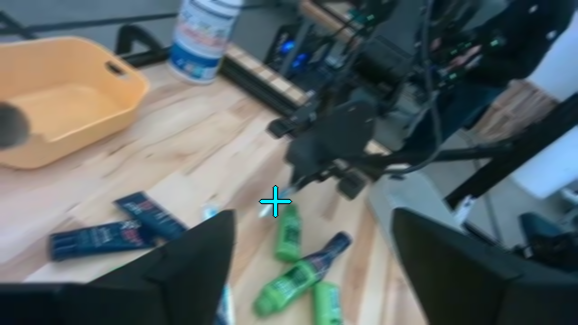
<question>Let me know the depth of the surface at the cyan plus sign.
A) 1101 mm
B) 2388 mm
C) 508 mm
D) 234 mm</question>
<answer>C</answer>
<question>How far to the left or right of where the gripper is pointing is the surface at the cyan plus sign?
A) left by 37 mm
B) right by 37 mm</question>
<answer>A</answer>
